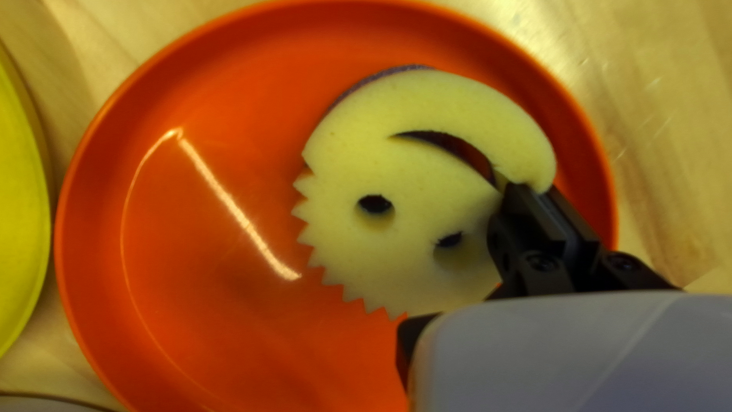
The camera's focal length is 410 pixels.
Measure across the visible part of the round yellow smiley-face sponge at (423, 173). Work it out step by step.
True size: about 9.9 cm
Edges: (356, 299), (473, 80)
Apparent size = sqrt((473 - 356)^2 + (299 - 80)^2) = 248 px
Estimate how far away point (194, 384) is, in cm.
21.8
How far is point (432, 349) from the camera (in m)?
0.072
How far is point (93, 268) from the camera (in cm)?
18.0
